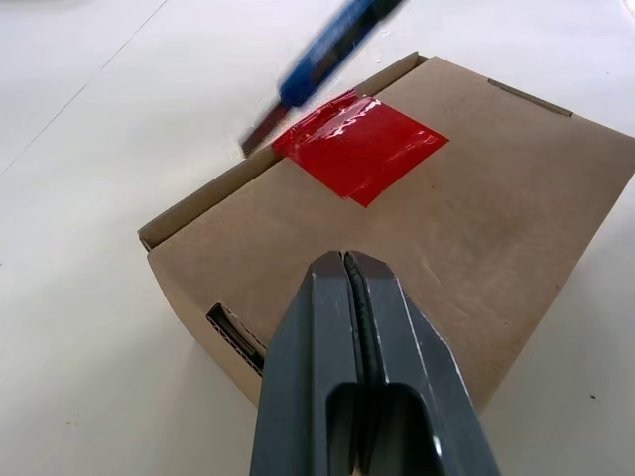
> Which would the camera see as farther away: pixel column 234, row 347 or the tape at column 359, row 144?
the tape at column 359, row 144
> Which would the camera see as farther away: pixel column 363, row 459 or pixel column 245, row 227?
pixel column 245, row 227
> Which would the camera see as farther away: the cutter at column 322, row 55 or pixel column 504, row 265?
the cutter at column 322, row 55
